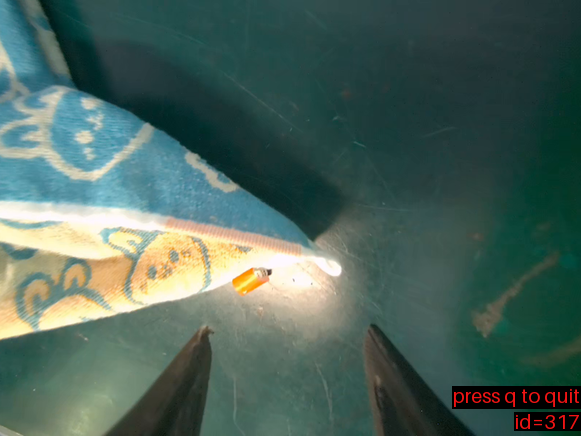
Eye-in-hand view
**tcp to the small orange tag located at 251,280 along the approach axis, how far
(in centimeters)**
4.9

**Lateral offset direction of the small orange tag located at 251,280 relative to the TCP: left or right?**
left

